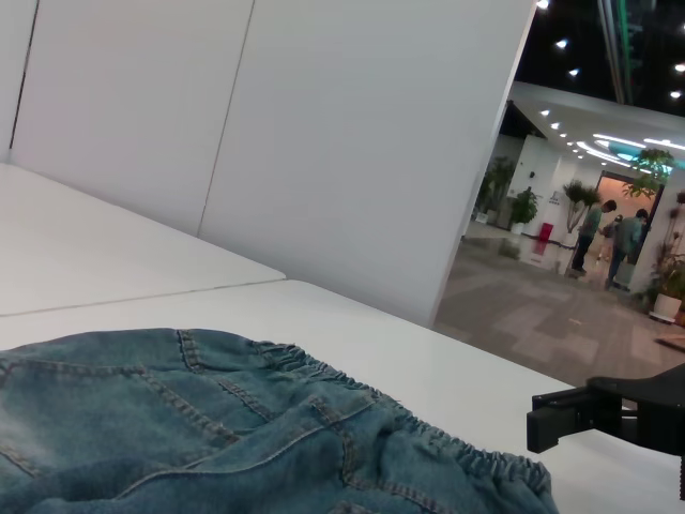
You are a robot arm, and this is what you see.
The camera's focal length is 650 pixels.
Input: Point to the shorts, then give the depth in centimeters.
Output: (215, 429), 36.4 centimeters
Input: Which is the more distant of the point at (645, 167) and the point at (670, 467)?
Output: The point at (645, 167)
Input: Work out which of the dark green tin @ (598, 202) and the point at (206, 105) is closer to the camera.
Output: No dark green tin in this image
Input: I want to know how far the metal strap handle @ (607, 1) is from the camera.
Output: Metal strap handle not visible
